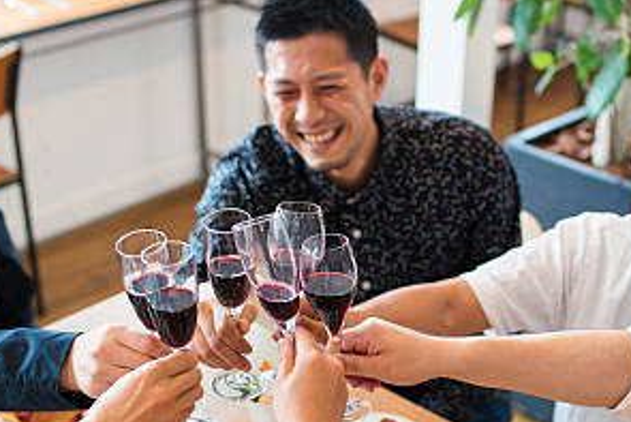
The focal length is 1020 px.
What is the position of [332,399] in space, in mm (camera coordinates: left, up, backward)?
(-21, -232, -1245)

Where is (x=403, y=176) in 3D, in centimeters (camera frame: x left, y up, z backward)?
(-19, 7, -220)

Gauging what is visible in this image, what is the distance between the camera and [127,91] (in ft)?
15.3

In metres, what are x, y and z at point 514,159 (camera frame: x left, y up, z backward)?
(-0.65, 0.17, -3.34)

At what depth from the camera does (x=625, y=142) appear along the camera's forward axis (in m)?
3.26

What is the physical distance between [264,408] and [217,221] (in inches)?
12.6

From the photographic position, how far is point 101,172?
4657 mm

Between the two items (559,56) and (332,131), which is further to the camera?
(559,56)

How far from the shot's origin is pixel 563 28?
6282mm

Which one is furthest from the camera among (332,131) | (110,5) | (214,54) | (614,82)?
(214,54)

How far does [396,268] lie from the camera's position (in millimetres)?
2219

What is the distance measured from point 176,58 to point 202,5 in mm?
269

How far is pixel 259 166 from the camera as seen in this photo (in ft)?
7.22

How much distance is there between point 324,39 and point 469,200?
0.47 meters

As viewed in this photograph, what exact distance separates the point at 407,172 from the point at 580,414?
25.0 inches

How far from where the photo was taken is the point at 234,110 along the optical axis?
5.13 meters

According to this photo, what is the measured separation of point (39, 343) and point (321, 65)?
32.3 inches

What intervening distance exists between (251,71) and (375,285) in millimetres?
3088

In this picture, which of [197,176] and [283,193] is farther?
[197,176]

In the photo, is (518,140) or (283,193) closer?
(283,193)

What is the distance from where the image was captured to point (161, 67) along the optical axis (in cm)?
477

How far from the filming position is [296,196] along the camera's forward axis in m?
2.22

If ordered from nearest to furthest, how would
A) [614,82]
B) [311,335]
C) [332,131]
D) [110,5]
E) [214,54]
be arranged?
[311,335], [332,131], [614,82], [110,5], [214,54]
